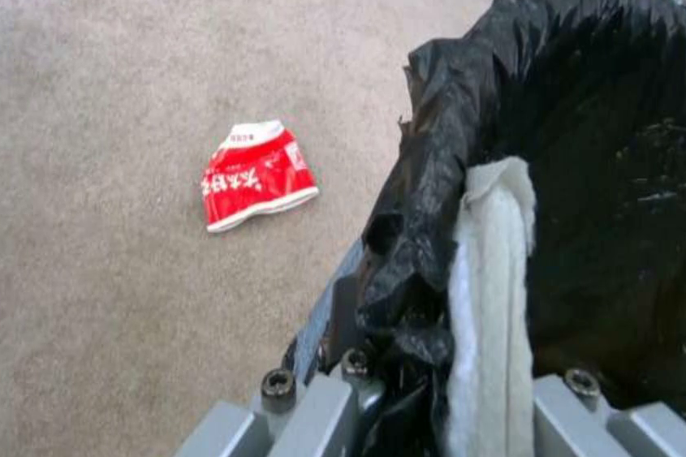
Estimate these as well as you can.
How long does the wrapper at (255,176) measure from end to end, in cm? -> 14.5 centimeters
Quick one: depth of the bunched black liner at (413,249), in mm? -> 91 millimeters
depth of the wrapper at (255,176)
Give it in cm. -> 54.9 centimeters
